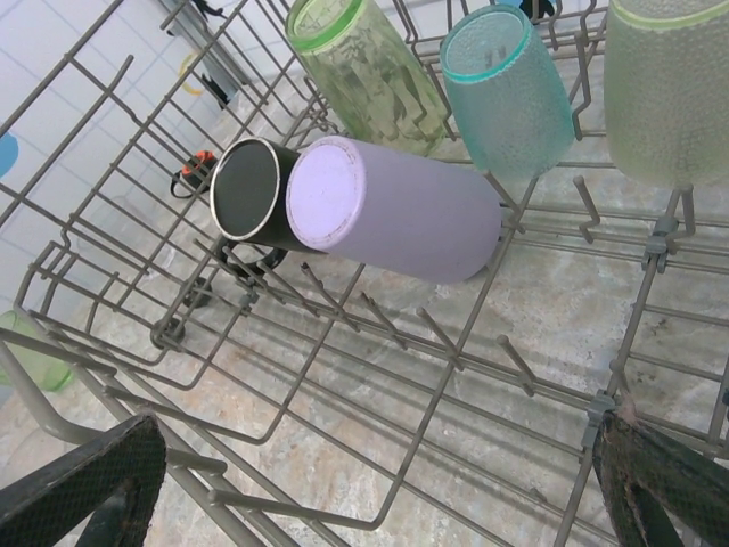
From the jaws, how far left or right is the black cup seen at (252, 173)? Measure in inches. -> 3.6 inches to the left.
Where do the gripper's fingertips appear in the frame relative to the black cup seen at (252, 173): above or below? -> Below.
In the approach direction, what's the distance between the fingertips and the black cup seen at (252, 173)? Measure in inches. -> 10.2 inches.
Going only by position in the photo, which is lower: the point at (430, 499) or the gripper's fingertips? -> The point at (430, 499).
